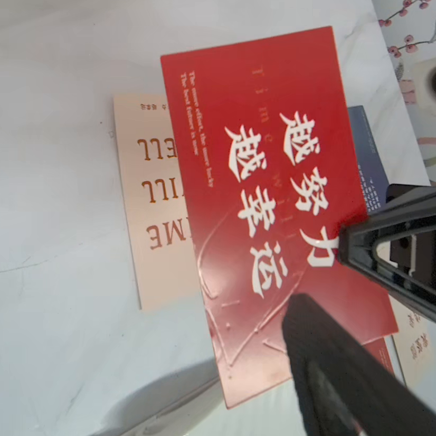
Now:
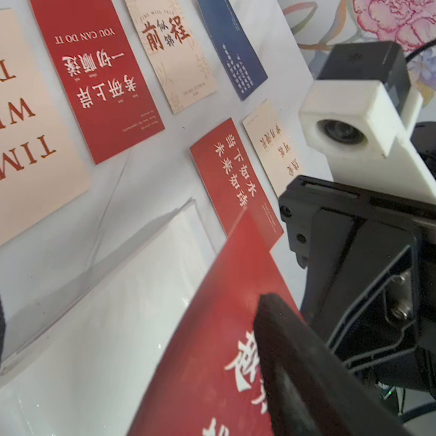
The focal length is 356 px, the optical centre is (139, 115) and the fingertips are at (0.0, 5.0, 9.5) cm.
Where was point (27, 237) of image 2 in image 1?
[178, 305]
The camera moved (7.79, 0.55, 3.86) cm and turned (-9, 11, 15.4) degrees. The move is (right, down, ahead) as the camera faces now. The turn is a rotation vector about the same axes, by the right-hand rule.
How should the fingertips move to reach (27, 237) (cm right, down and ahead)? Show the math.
Match in image 1: (178, 305)
Lens distortion: small
Corrected for the turn = (178, 305) rotated by (9, -11, -15.4) degrees = (148, 230)
Parallax in x = 148 − 27 = 121 px
Pixels from centre = 148 − 139 = 9 px
Depth = (focal length × move right − pixels from centre × move ahead) ÷ parallax = (356 × 7.79 − 9 × 3.86) ÷ 121 = (2773.24 − 34.74) ÷ 121 = 2738.5 ÷ 121 = 22.6 cm
Right of the camera ≈ -7.1 cm
Down from the camera ≈ 7.3 cm
Offset = (right, down, depth) − fingertips = (-7.1, 7.3, 22.6) − (0.0, 5.0, 9.5) = (-7.1, 2.3, 13.1) cm
Would the fingertips close on that exact spot? no
